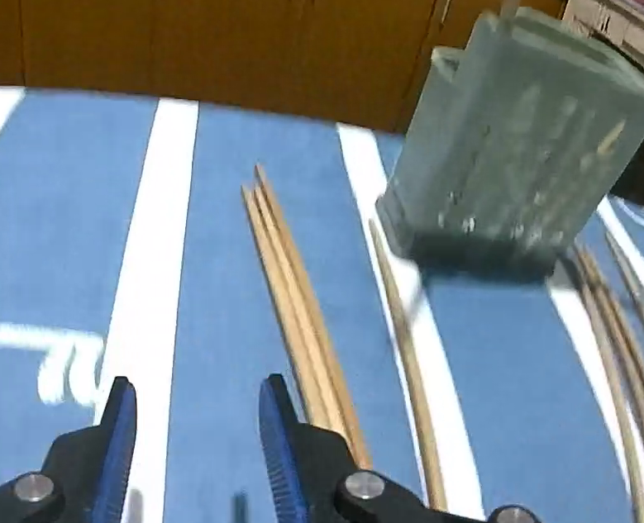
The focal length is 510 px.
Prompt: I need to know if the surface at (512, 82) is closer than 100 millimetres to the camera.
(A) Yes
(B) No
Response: B

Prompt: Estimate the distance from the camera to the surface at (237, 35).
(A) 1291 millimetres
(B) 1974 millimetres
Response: A

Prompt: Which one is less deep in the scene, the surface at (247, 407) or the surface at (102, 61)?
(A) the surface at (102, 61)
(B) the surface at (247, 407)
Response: B

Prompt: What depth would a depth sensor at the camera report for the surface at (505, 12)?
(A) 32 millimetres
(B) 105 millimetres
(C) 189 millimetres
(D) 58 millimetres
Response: C

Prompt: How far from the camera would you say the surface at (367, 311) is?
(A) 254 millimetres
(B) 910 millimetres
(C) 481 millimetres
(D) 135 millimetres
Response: A

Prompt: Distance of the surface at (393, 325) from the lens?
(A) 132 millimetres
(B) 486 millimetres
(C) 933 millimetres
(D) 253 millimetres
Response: D

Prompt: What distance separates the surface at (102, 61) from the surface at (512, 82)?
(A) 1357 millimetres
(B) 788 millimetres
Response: A

